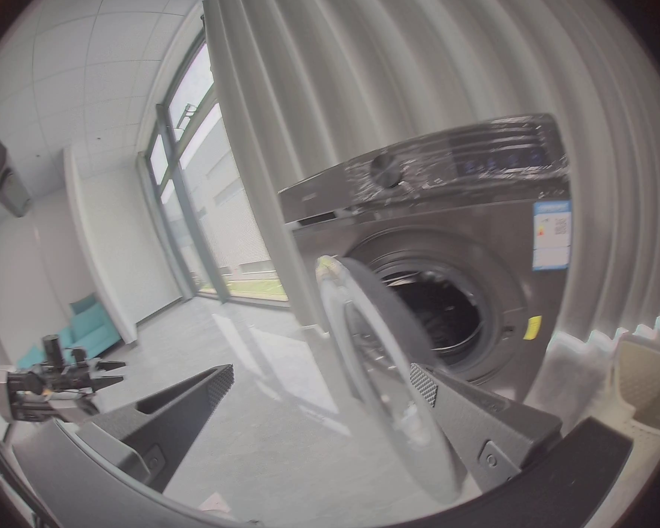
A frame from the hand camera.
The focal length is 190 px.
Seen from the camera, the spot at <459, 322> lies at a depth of 51.0 cm.
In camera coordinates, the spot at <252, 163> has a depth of 99.5 cm.
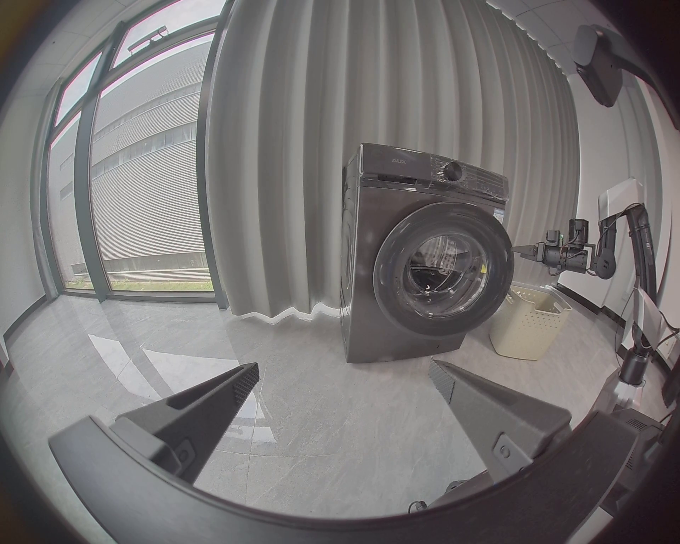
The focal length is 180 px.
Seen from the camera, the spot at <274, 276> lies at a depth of 96.3 cm.
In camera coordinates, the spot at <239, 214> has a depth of 83.1 cm.
